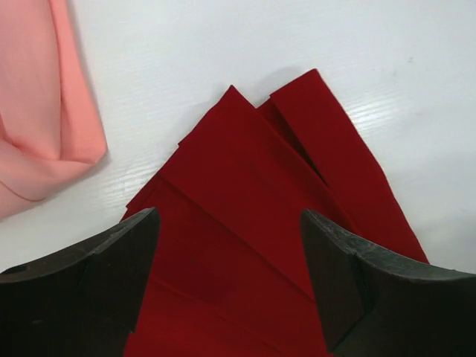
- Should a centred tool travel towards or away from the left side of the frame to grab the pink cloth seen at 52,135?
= towards
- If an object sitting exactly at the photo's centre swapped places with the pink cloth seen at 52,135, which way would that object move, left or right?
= left
